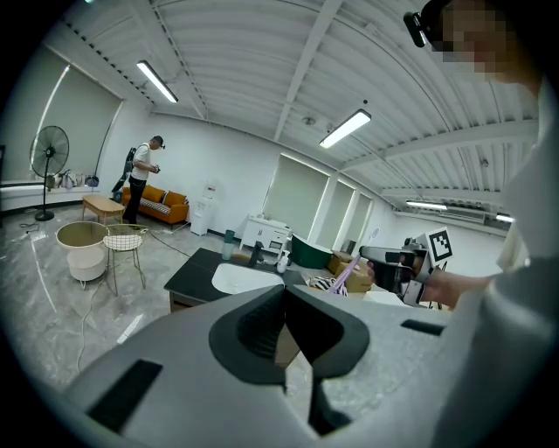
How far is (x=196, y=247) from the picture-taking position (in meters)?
2.186

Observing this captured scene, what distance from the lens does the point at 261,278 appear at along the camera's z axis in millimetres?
818

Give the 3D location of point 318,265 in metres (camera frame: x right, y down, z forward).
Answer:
(0.948, 1.084, 3.212)

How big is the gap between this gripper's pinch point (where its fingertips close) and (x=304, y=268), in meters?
3.146

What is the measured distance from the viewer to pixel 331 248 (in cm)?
391.5

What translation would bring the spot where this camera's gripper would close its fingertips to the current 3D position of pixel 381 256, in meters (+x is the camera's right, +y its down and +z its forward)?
(0.181, 0.011, 0.102)

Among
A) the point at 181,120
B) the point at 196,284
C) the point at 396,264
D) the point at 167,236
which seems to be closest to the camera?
the point at 396,264

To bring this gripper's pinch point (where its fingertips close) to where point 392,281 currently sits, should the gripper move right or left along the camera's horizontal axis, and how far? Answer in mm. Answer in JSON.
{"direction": "right", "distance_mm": 227}

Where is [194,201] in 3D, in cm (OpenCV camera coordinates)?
(-211.6, -51.9, 287.8)

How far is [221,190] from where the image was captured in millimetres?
2973

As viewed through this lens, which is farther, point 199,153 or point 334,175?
point 334,175

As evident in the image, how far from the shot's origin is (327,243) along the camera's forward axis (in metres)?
3.859

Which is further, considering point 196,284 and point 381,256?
point 196,284

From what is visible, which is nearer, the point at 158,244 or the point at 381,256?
the point at 381,256

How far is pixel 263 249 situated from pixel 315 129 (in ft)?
8.927

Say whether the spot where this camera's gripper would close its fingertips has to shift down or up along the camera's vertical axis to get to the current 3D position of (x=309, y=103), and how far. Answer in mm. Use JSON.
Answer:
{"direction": "up", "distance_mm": 1839}

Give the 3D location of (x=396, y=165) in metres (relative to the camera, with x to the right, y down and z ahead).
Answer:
(2.393, -1.190, 2.113)

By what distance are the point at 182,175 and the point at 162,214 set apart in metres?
1.117

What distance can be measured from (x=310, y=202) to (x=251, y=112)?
2583 mm

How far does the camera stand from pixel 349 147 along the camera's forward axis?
234.7cm

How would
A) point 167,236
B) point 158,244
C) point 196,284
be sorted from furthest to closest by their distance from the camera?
point 167,236, point 158,244, point 196,284

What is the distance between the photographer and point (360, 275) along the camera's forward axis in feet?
7.854

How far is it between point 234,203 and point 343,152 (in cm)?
281.9

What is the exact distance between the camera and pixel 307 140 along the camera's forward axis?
2.680 m

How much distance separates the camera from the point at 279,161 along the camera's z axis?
320.2 cm

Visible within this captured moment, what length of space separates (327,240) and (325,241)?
9.1 cm

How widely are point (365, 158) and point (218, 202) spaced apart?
345.2 centimetres
